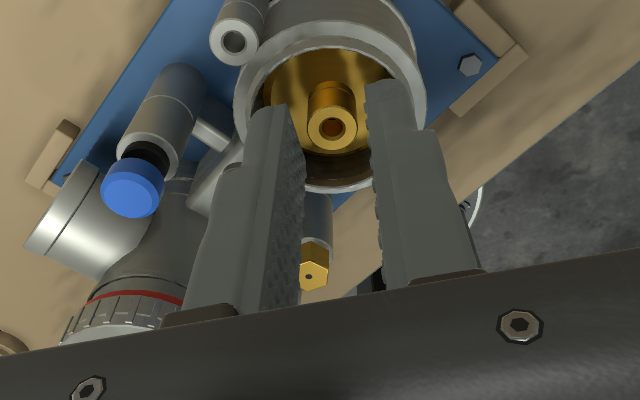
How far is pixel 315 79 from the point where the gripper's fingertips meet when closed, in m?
0.017

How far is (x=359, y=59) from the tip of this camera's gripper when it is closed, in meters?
0.021

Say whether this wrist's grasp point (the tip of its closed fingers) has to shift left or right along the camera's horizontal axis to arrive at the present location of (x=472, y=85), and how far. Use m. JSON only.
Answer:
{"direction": "right", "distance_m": 0.054}

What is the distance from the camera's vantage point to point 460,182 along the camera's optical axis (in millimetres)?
250

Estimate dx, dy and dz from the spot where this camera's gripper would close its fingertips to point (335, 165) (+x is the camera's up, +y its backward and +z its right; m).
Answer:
(-0.009, -0.025, 0.001)

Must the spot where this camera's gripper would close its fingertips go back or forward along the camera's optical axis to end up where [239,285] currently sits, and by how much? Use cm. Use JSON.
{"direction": "back", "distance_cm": 5.8}

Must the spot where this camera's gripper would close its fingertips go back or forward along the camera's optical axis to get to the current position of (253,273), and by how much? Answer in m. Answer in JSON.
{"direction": "back", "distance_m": 0.055}

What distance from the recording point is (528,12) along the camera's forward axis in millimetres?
204

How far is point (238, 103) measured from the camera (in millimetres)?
155

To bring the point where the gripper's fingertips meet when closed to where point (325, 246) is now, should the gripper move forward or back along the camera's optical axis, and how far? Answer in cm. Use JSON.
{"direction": "forward", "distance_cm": 4.0}

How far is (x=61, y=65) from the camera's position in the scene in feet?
0.717

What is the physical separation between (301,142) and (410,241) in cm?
8.7

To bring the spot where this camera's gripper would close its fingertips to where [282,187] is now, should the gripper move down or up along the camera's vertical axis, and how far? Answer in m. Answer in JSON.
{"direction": "down", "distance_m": 0.018}

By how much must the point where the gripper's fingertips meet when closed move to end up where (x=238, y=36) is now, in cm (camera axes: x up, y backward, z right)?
(2.6, -0.5, -2.7)

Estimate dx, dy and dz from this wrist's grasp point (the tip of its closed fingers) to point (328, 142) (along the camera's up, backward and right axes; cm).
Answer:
(-0.5, -0.1, -0.1)

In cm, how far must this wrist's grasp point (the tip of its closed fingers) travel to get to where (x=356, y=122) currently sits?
0.6

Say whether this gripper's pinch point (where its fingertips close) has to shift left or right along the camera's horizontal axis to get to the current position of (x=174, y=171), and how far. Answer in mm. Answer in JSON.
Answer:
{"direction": "left", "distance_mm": 49}

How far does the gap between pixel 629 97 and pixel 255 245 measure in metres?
1.336

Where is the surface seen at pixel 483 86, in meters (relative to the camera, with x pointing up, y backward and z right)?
(0.043, -0.211, 0.062)
